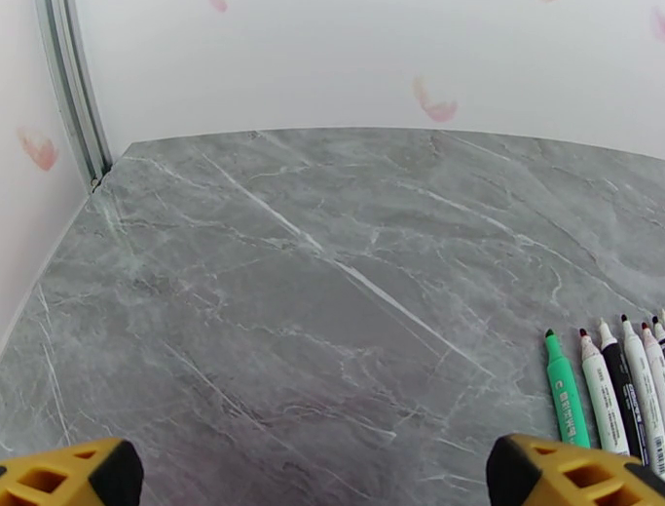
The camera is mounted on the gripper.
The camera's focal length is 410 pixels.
Give me the depth of the surface at (110, 407). A rough figure will do. Write numbers in words.
Answer:
Twenty centimetres
Give me the depth of the pens near (633, 397). A rough figure will do. Write numbers in words.
Answer:
Eighteen centimetres
Give me the depth of the surface at (51, 235). A rough figure will do. Write numbers in words.
Answer:
Thirty-five centimetres
